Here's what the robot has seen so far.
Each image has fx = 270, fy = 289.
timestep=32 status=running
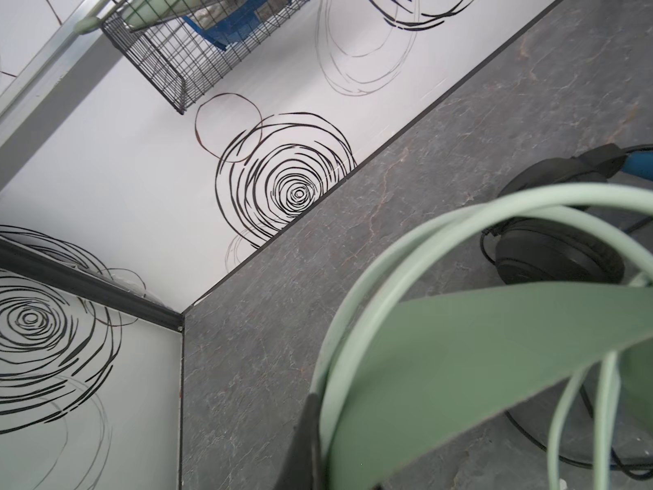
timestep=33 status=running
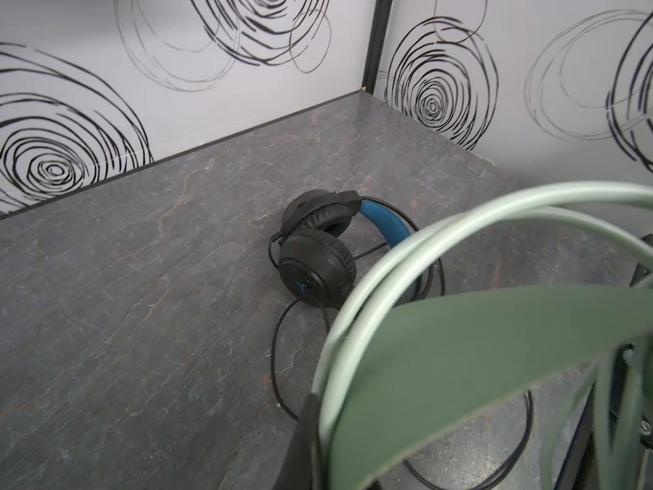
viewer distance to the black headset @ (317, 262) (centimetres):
30.7
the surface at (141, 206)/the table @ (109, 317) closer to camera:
table @ (109, 317)
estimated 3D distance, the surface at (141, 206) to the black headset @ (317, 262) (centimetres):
33.9
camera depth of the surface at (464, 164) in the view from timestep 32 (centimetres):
45.5
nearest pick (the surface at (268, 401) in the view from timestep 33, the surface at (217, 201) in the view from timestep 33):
surface at (268, 401) in the view from timestep 33
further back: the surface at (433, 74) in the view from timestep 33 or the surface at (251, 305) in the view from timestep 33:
surface at (433, 74) in the view from timestep 33
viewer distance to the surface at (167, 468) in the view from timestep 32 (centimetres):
49.2
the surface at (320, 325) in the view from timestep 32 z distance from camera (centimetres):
44.4
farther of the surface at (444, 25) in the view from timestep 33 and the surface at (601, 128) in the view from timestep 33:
surface at (444, 25) in the view from timestep 33
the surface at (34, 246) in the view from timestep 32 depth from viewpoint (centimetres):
51.9
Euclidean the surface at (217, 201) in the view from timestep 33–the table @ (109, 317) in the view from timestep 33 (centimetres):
22.3
